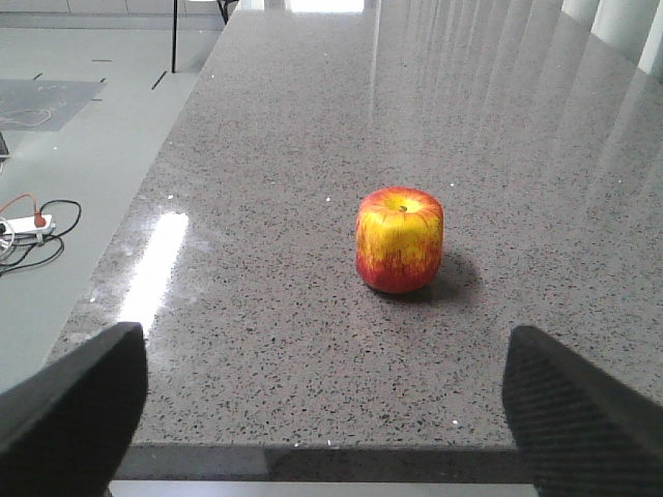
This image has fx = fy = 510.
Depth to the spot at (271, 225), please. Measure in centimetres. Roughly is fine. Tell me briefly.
About 45 centimetres.
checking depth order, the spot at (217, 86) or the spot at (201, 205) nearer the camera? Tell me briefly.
I'd say the spot at (201, 205).
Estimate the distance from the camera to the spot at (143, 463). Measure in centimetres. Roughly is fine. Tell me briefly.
It's 29 centimetres away.
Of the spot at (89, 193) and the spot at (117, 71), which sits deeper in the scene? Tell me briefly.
The spot at (117, 71) is farther.
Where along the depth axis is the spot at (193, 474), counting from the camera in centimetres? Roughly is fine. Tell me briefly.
30 centimetres or so.
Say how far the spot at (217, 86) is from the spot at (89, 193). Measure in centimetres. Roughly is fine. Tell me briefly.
156 centimetres
